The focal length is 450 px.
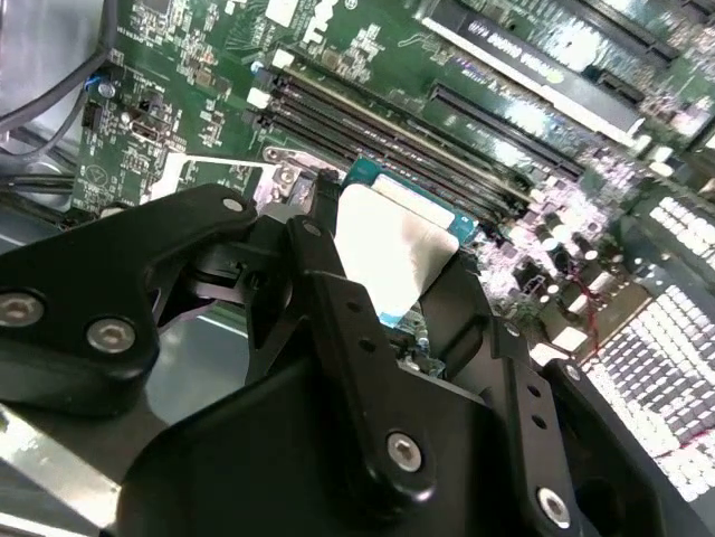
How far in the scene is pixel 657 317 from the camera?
0.737 feet

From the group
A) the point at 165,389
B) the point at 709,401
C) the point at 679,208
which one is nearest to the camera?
the point at 709,401

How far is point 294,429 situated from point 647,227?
0.235 metres

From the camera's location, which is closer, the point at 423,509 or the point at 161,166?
the point at 423,509

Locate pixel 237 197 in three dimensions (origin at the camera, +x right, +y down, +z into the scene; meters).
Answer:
(-0.029, -0.017, 0.109)

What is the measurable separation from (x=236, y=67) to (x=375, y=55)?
6.8 cm

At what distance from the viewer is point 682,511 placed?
80mm

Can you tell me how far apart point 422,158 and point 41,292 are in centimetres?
19.8

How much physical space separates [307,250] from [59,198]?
251 mm

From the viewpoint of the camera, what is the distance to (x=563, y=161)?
0.226m

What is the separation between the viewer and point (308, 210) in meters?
0.128

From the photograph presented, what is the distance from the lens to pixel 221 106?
22.6cm

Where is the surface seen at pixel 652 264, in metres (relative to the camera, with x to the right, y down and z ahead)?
(0.159, -0.001, 0.234)

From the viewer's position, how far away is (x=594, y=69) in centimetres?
20.7

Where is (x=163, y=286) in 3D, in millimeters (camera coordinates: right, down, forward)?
(-38, 4, 87)

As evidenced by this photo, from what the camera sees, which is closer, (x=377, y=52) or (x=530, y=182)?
(x=377, y=52)

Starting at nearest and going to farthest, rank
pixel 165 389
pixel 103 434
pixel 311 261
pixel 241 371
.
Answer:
pixel 103 434
pixel 311 261
pixel 165 389
pixel 241 371

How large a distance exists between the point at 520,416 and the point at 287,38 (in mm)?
195

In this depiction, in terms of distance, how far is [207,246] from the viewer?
0.315 ft

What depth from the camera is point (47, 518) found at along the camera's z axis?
163mm

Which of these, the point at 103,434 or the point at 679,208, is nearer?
the point at 103,434

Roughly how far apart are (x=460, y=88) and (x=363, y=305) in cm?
16.6

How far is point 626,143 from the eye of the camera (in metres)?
0.158
